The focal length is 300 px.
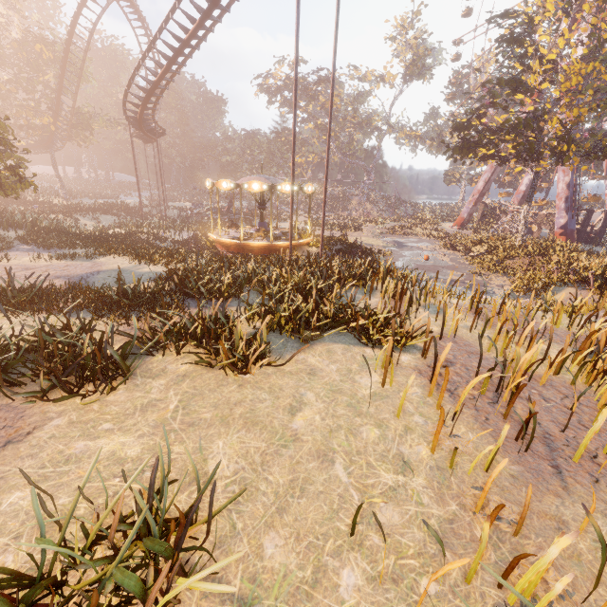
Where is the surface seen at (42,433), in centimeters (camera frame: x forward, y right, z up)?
(477, -411, -205)

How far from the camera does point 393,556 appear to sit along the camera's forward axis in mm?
3447

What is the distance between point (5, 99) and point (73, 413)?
45.5 metres

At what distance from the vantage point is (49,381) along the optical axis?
18.3 feet

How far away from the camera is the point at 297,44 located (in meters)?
11.7

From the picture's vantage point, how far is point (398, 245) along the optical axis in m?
32.1

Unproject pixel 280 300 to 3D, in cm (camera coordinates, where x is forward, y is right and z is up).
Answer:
(933, -71, 10)

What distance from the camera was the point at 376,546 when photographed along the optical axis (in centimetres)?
353

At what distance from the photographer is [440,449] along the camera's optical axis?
4.94 meters

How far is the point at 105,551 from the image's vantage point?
3285 mm

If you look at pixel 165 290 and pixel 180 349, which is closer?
pixel 180 349

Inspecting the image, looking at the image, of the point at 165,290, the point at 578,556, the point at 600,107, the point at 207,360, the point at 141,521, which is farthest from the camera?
the point at 600,107

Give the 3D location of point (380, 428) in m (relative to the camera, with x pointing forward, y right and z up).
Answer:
(5.29, 1.35, -2.17)

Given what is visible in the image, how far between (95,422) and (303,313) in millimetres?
5010

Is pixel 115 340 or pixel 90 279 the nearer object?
pixel 115 340

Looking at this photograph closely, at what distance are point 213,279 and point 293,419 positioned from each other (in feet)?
22.8

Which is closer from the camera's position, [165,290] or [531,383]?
[531,383]

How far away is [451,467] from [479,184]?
153ft

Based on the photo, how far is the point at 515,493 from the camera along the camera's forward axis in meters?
4.29

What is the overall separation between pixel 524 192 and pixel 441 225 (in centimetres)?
1190

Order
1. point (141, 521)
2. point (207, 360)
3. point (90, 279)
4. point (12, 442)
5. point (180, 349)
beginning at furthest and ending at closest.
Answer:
point (90, 279) → point (180, 349) → point (207, 360) → point (12, 442) → point (141, 521)

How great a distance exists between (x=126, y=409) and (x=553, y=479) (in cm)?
700

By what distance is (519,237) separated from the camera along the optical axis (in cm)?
2723
